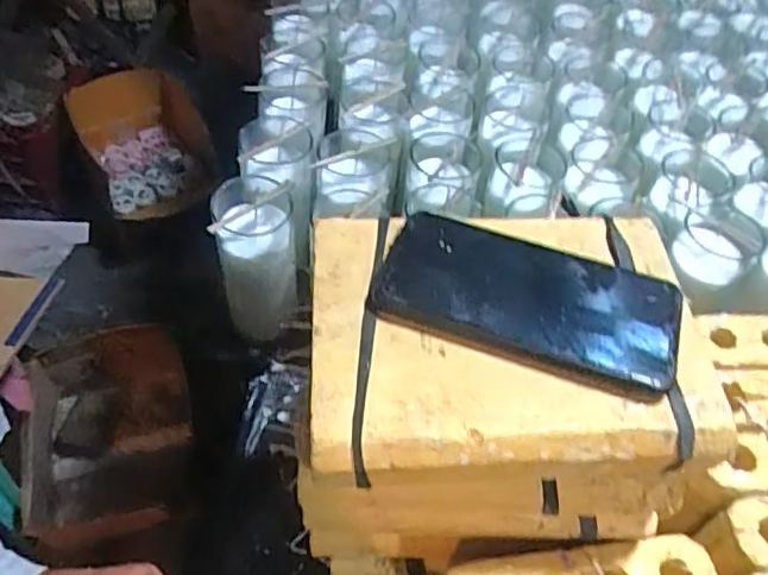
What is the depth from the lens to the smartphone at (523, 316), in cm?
36.1
